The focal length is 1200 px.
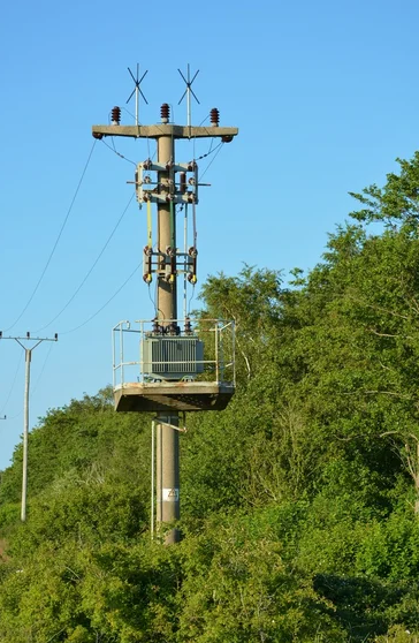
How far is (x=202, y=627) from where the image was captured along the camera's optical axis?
1789cm

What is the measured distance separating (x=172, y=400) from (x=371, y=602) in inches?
237

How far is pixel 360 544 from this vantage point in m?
31.3

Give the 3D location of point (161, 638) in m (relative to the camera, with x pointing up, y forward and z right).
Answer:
(-4.86, 18.37, -0.73)

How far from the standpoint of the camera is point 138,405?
2630cm

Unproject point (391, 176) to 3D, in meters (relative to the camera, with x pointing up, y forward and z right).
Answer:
(4.79, 39.75, 6.05)

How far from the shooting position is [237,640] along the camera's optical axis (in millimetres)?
16995

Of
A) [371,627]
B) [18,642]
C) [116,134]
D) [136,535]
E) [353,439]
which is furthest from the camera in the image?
[353,439]

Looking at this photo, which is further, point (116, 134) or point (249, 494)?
point (249, 494)

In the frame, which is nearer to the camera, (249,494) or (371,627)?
(371,627)

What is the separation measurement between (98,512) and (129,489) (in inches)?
58.9

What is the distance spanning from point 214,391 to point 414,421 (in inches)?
588

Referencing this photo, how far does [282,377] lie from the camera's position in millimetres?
51087

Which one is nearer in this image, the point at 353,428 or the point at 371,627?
the point at 371,627

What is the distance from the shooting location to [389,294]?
3868 cm

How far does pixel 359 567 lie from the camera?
30332mm

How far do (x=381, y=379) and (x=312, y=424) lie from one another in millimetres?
3781

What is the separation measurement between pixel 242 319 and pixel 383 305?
2342cm

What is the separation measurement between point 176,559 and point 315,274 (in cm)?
2834

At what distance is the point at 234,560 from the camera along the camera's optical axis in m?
18.5

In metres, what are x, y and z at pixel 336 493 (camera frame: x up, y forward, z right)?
(-5.79, 40.27, 4.28)

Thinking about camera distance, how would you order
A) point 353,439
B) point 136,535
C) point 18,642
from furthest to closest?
point 353,439
point 136,535
point 18,642

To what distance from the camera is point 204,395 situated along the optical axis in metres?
26.0
